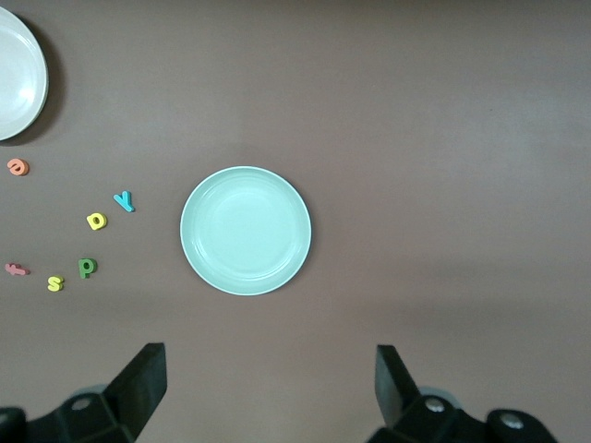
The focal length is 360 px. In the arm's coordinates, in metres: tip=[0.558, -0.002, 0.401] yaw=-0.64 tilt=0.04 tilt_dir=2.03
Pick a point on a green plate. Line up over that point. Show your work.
Green plate: at (247, 232)
Spot straight below the gripper: (297, 236)
Error right in the picture ≈ -0.079 m
Error up in the picture ≈ 0.006 m
Picture right, in the arm's axes = (cos(yaw), sin(yaw)) = (cos(-0.64), sin(-0.64)) = (0.802, -0.597)
Picture up, in the arm's axes = (-sin(yaw), cos(yaw)) = (0.597, 0.802)
Move = error right × picture right + error up × picture up = -0.079 × (0.802, -0.597) + 0.006 × (0.597, 0.802) = (-0.060, 0.052) m
Target = tip + move = (0.558, -0.002) + (-0.060, 0.052) = (0.498, 0.050) m
Distance to move = √((-0.060)² + 0.052²) = 0.079 m
Lined up already (within 0.02 m)? 0.079 ≥ 0.02, so no
